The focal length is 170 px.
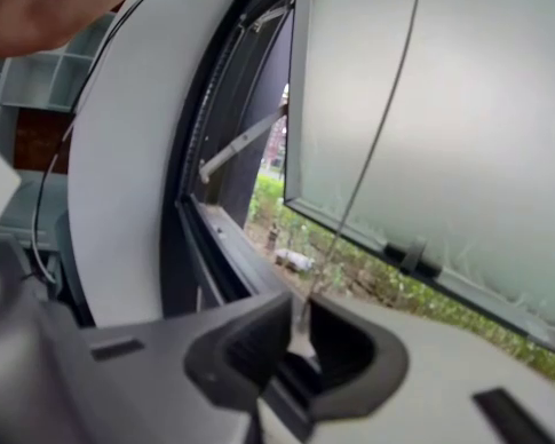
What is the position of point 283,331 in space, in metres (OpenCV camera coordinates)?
(0.002, 0.069, 0.099)

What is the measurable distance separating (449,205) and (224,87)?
1.691 feet

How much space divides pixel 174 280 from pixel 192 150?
0.395 m

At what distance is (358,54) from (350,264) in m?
1.671

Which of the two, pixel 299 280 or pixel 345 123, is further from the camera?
pixel 299 280

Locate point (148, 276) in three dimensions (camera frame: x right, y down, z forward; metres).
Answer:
(-0.398, 0.169, 0.467)

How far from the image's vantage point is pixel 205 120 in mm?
327

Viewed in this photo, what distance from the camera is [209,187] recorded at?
43.3 centimetres

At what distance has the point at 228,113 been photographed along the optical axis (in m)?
0.377

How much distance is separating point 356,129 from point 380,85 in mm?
110

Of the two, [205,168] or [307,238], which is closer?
[205,168]

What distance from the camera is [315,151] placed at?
17.84 inches

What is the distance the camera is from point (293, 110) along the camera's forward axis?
0.425 metres

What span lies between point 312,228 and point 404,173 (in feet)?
5.247

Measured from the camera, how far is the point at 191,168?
35.8 centimetres

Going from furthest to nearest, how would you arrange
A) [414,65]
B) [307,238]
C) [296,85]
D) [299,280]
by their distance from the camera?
1. [307,238]
2. [299,280]
3. [296,85]
4. [414,65]

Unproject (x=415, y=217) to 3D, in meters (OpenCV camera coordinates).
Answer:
(0.269, -0.004, 0.275)

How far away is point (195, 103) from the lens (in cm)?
33.2

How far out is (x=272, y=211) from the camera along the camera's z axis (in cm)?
237.1

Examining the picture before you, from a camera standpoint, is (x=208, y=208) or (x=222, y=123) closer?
(x=222, y=123)

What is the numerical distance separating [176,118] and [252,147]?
0.725 feet

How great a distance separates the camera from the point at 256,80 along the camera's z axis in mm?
379

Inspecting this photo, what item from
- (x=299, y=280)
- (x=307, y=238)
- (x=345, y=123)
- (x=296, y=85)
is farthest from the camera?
(x=307, y=238)
